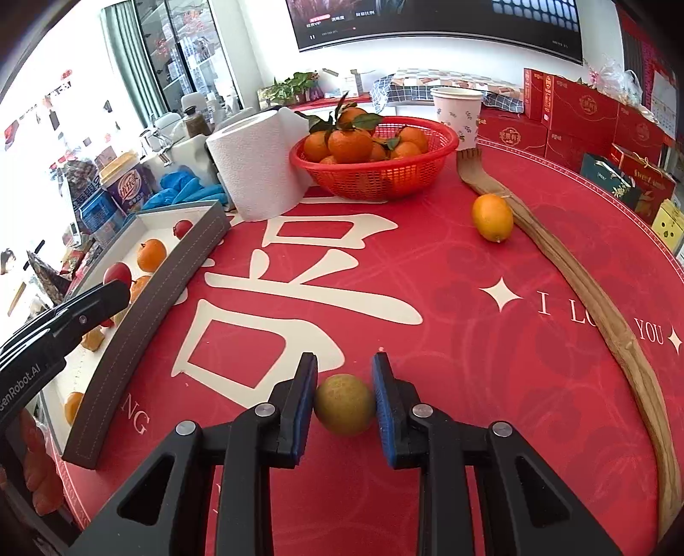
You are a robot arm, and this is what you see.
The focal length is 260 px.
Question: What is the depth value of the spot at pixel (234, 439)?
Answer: ~2.4 in

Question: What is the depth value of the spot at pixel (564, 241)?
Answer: ~6.5 in

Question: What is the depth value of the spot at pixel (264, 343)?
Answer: ~6.3 in

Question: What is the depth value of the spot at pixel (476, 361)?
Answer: ~5.0 in

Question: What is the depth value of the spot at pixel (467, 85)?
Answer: ~37.2 in

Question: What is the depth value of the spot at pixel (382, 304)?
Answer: ~6.4 in

